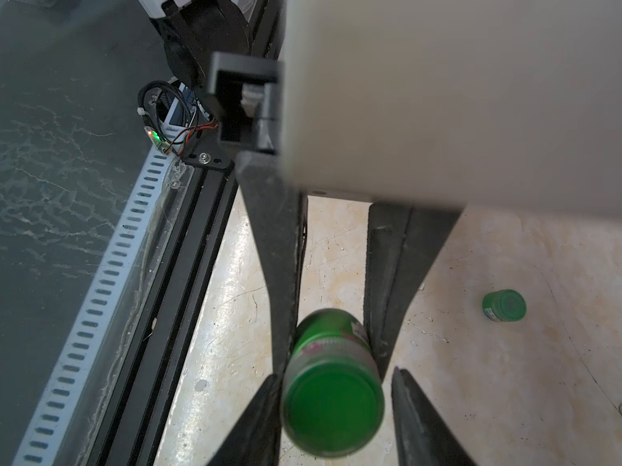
**Question:** Would a depth camera at this viewpoint give the lid at [511, 299] a greater depth reading than the green jar at [331, 388]?
**Answer:** Yes

**Question:** Rebuilding this photo as paper cutout layers, should the lid at [511, 299] be placed in front of the green jar at [331, 388]?
**Answer:** No

**Question:** Reading the image from left to right, which do you come to first, the green jar at [331, 388] or the lid at [511, 299]?
**Answer:** The green jar

**Question:** If every pixel's x is replaced by the image width minus x, which side of the lid at [511, 299] does the green jar at [331, 388] land on, left or right?
**Answer:** Right

